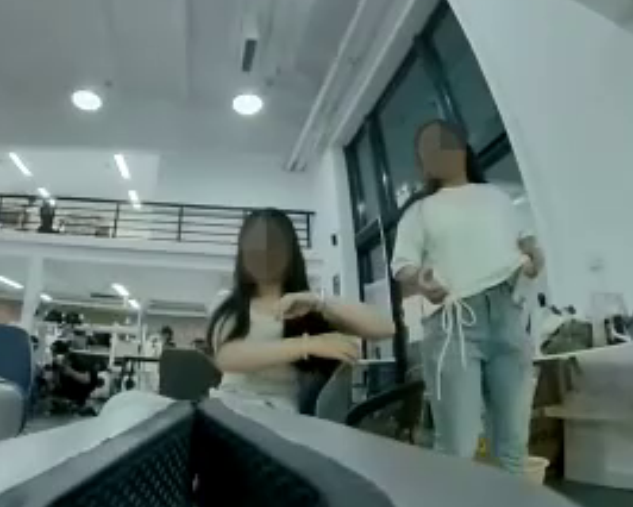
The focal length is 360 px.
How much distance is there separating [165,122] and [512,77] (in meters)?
5.50

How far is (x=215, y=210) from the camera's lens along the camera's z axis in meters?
6.38

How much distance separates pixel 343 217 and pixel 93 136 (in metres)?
4.90

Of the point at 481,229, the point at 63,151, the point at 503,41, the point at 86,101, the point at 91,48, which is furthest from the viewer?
the point at 63,151

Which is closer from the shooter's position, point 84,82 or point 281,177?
point 84,82

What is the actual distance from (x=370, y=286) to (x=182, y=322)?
11.083 feet

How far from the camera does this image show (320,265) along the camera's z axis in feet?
20.79

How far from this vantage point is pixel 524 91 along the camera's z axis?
2505mm

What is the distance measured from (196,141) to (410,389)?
603.0 centimetres

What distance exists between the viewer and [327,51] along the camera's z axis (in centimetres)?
503.1

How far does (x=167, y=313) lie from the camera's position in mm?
6229

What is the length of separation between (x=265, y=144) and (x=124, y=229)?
3.17m

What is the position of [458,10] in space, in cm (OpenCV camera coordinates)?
(146.2, -219.8, 306.5)

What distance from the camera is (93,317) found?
5.67 metres

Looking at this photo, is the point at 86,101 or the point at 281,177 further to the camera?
the point at 281,177

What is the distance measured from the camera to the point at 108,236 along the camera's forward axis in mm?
5677

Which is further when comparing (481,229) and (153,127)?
(153,127)

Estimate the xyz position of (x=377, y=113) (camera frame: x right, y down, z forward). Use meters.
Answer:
(0.999, -2.118, 5.478)

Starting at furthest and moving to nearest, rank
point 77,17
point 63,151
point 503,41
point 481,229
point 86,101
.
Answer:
1. point 63,151
2. point 86,101
3. point 77,17
4. point 503,41
5. point 481,229

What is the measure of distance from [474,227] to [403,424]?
127.6 centimetres

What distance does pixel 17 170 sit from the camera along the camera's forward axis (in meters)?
5.24

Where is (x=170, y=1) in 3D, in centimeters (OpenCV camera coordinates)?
(-174.0, -335.0, 381.7)

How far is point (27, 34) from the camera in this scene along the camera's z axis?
3.59 meters
